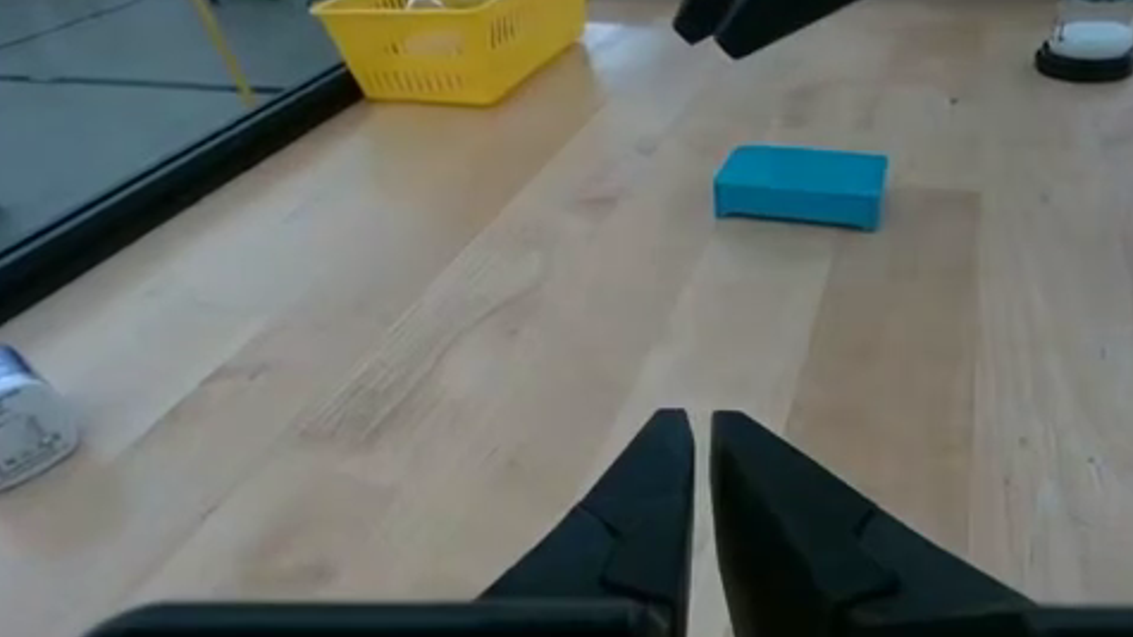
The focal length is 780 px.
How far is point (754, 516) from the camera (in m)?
0.081
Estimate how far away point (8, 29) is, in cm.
432.4
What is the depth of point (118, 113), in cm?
304.1
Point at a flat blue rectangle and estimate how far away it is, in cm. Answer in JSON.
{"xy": [802, 187], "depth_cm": 28.8}
